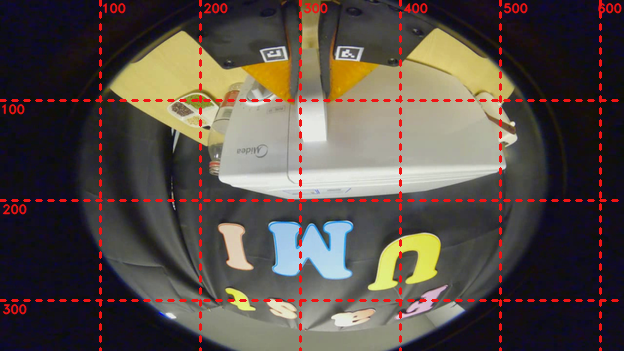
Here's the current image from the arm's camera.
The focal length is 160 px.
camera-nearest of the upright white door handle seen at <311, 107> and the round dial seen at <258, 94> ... The upright white door handle
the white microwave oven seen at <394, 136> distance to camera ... 13.2 centimetres
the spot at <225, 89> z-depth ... 30.2 centimetres
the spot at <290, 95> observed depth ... 12.2 centimetres
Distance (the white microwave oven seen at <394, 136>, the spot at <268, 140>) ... 12.5 centimetres
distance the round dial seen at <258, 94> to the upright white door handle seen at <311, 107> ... 9.6 centimetres
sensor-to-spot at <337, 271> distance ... 55.4 centimetres
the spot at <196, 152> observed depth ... 72.7 centimetres
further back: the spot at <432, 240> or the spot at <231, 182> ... The spot at <432, 240>
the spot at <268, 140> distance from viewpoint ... 15.0 centimetres
